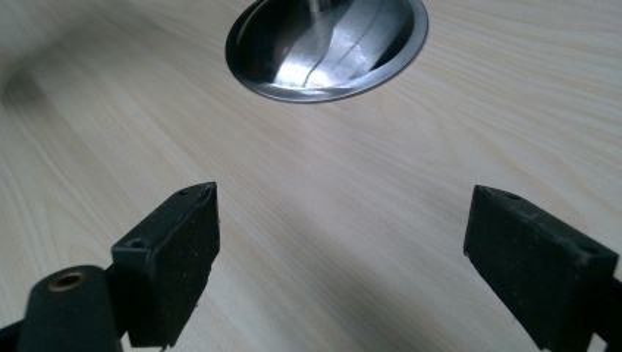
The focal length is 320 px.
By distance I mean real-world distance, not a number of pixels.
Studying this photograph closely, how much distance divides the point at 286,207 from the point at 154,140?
0.348ft

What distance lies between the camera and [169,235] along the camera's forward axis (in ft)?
0.219

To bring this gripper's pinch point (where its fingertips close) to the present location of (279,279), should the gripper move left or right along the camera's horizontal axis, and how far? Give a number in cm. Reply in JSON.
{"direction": "left", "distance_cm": 2.3}

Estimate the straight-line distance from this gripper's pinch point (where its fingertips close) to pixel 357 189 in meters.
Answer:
0.053

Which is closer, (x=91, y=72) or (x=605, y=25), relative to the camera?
(x=605, y=25)

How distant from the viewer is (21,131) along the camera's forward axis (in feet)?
0.772

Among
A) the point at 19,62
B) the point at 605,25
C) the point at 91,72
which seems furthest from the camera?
the point at 19,62

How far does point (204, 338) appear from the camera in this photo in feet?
0.454

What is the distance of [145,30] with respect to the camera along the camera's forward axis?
0.915ft

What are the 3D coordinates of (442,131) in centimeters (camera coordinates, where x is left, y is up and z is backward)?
(-7.2, 2.4, -17.4)

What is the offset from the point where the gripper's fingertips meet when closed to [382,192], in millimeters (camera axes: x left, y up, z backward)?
(-27, -2, -48)

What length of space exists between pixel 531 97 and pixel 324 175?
123 mm

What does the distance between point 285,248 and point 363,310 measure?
0.045 meters

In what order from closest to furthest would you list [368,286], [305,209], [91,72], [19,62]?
[368,286], [305,209], [91,72], [19,62]

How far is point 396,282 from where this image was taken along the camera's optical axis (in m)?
0.137

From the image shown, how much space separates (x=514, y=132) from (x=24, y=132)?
32.5 centimetres

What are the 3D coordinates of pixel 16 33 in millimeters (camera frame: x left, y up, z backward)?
(293, 143, -318)

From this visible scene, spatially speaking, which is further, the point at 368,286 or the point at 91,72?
the point at 91,72

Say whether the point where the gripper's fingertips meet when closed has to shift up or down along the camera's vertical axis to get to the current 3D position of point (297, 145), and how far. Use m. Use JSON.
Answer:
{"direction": "up", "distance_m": 0.024}

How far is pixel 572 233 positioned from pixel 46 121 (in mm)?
309

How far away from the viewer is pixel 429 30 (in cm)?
21.8

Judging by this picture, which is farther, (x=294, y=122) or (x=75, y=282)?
(x=294, y=122)

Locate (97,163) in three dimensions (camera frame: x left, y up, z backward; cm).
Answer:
(13.8, 0.8, -20.5)

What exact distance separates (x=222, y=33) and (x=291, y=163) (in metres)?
0.146

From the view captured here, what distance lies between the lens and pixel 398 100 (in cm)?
19.0

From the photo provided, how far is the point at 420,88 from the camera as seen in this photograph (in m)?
0.192

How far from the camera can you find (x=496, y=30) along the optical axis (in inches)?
8.15
